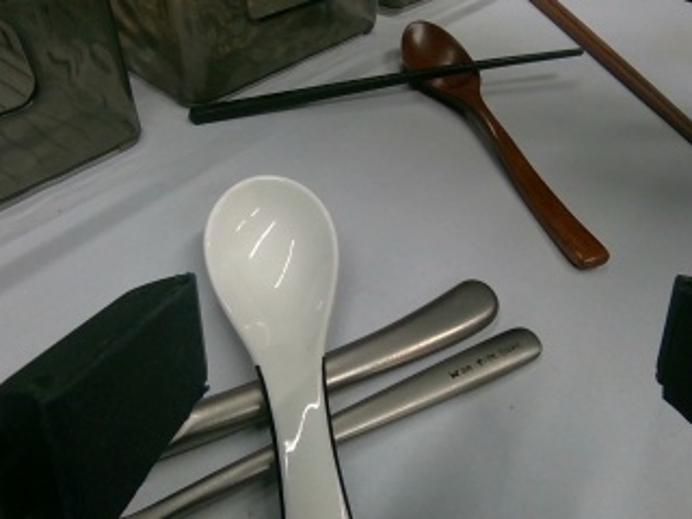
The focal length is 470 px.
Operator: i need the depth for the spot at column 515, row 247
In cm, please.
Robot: 18.9 cm
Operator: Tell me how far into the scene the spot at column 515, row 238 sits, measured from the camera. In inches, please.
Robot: 7.6 in
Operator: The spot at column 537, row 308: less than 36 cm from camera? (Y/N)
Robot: Y
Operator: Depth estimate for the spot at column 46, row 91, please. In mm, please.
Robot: 165 mm
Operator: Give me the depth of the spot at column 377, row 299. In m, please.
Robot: 0.165 m
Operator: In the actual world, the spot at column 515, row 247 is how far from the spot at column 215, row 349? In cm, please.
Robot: 12.2 cm
